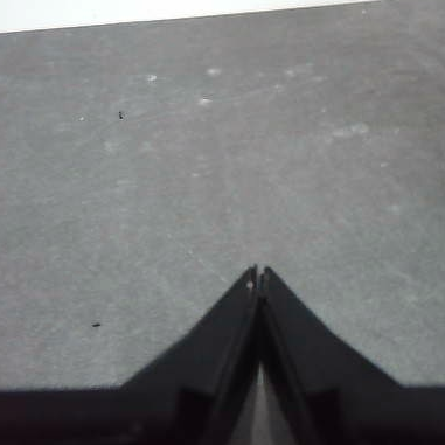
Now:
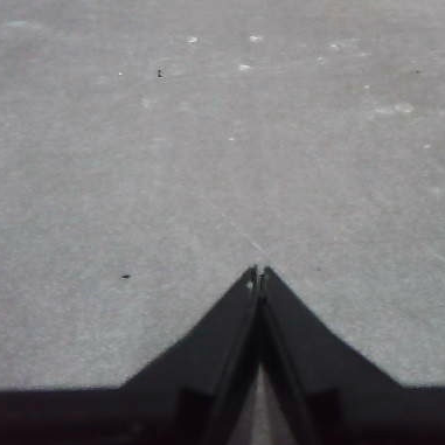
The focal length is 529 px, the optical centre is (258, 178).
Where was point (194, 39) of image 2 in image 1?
[153, 77]
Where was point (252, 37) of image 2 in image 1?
[210, 71]
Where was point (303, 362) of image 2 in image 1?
on the gripper
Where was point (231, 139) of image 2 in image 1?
[195, 175]
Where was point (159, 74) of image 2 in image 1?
[120, 115]
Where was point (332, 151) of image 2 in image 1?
[293, 178]
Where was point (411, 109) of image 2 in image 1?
[367, 129]
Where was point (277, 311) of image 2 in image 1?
on the gripper
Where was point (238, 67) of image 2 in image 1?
[198, 101]
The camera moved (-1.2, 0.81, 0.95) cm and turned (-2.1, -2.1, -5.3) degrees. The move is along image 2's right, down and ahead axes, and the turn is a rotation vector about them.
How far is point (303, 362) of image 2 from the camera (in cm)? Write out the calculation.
Match in image 1: it moves with the camera, so can't triangulate
Depth by eye ≈ 8.6 cm
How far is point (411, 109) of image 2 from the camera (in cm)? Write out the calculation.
Match in image 1: (367, 129)
Lens distortion: small
Corrected for the turn = (367, 129) rotated by (2.1, 2.1, 5.3) degrees = (393, 120)
Parallax in x = 393 - 411 = -18 px
Pixels from centre = 393 - 258 = 135 px
Depth = (focal length · move right - pixels from centre · move ahead) / parallax = (529 · (-1.2) - 135 · 0.95) / (-18) = (-634.8 - 128.25) / (-18) = -763.05 / (-18) = 42.4 cm
